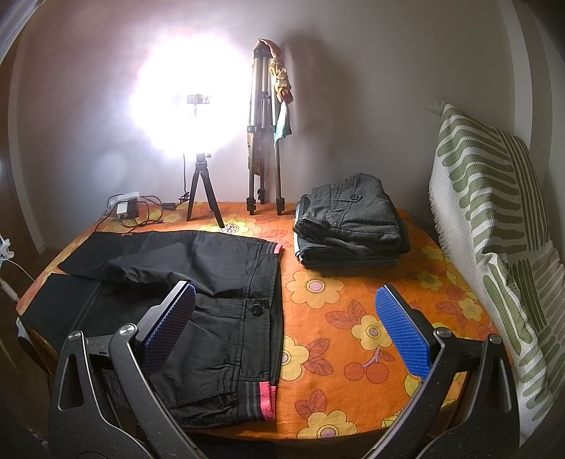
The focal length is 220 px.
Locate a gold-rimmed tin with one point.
The camera can't see the gold-rimmed tin from here.
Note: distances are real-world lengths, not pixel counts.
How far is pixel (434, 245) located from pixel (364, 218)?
Just about 26.5 centimeters.
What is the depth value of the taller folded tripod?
55.9 centimeters from the camera.
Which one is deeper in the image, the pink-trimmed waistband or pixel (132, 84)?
Looks like pixel (132, 84).
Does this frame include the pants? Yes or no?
Yes.
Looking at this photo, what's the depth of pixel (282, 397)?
That's 18.7 centimeters.
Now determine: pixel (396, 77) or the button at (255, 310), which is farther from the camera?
Probably pixel (396, 77).
